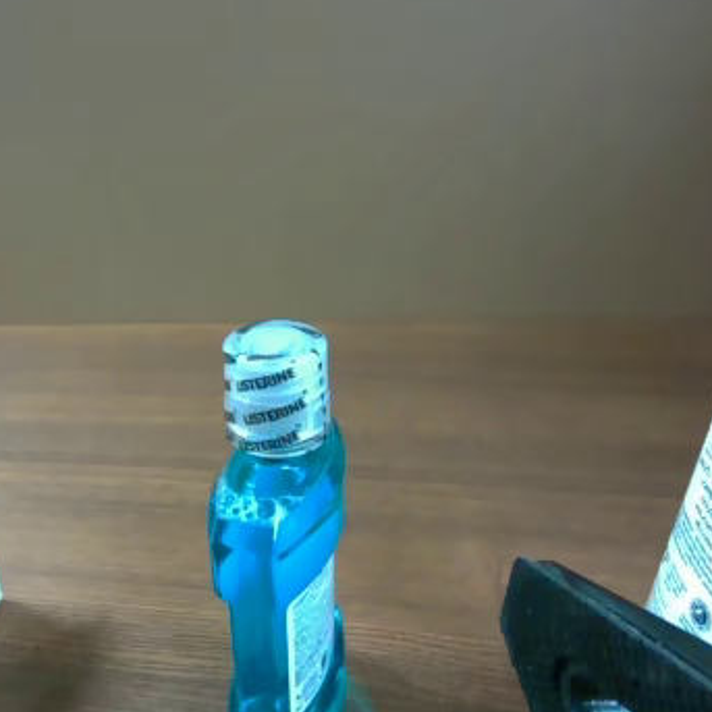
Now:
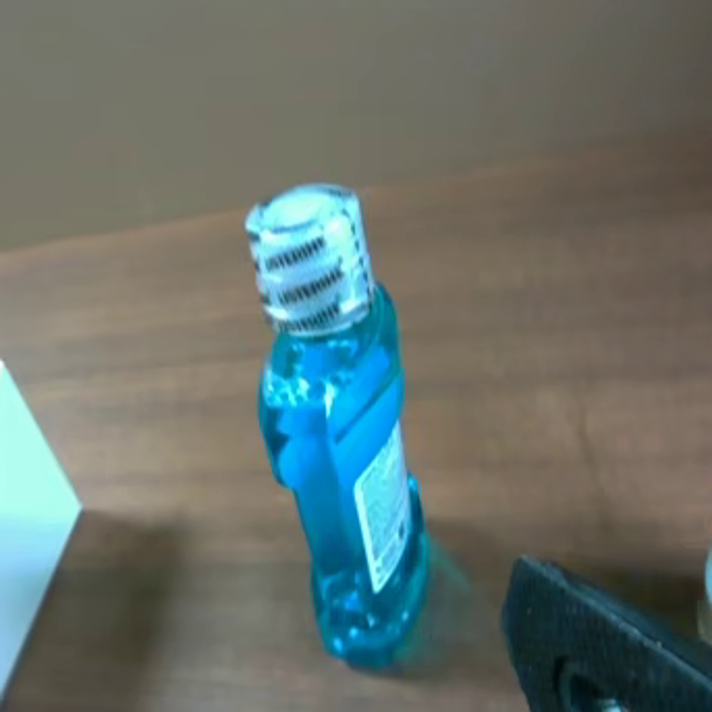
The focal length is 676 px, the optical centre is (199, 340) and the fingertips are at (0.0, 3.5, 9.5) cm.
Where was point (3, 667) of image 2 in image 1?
out of view
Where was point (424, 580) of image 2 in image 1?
out of view
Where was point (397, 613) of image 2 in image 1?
out of view
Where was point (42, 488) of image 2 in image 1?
out of view
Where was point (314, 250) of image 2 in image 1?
[283, 379]
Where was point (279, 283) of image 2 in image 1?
[246, 404]
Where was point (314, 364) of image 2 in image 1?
[266, 484]
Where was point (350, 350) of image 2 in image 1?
[298, 476]
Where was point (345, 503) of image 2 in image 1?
[277, 624]
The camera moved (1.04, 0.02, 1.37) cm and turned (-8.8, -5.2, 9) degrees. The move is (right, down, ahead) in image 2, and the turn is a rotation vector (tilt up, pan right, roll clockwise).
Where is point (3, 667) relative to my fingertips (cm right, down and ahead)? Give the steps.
In image 1: out of view, so can't triangulate
Estimated depth ≈ 28.6 cm
Right of the camera ≈ -8.4 cm
Down from the camera ≈ 14.0 cm
Offset = (right, down, depth) - fingertips = (-8.4, 14.0, 28.6) - (0.0, 3.5, 9.5) = (-8.4, 10.5, 19.1) cm
Between the fingers? no
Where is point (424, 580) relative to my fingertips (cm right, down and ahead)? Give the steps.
In image 1: out of view, so can't triangulate
Estimated depth ≈ 25.9 cm
Right of the camera = (x - centre x) · depth / focal length = (424 - 199) · 25.9 / 676 = 8.6 cm
Down from the camera = (y - centre y) · depth / focal length = (580 - 340) · 25.9 / 676 = 9.2 cm
Offset = (right, down, depth) - fingertips = (8.6, 9.2, 25.9) - (0.0, 3.5, 9.5) = (8.6, 5.7, 16.4) cm
Between the fingers? no
